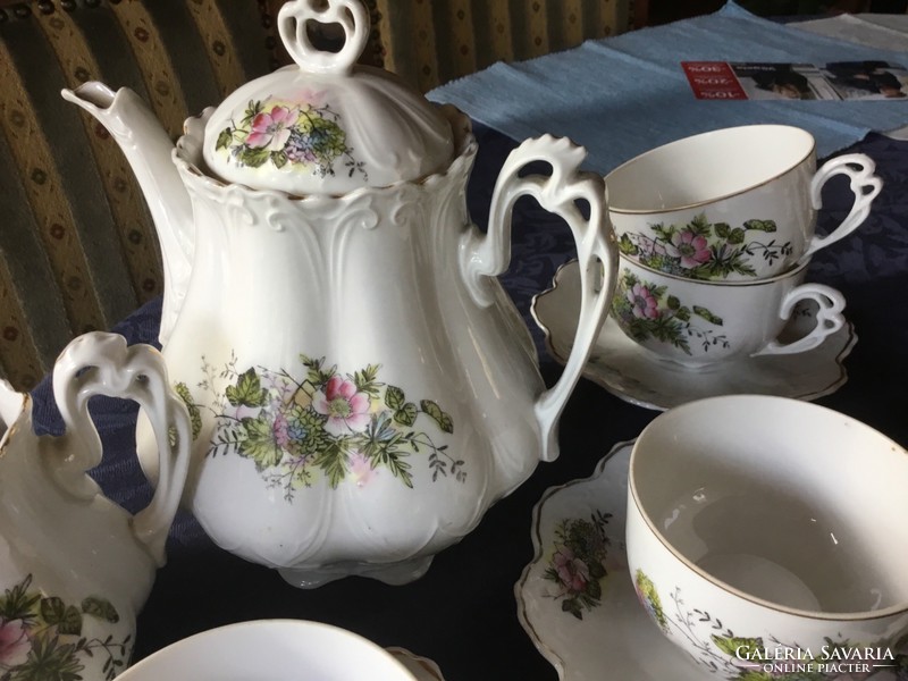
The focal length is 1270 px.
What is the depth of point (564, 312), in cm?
61.2
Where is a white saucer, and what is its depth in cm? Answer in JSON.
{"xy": [679, 379], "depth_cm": 57.8}
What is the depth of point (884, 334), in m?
0.600
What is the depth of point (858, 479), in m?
0.485
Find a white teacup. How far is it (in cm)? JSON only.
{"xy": [732, 202], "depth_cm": 54.3}
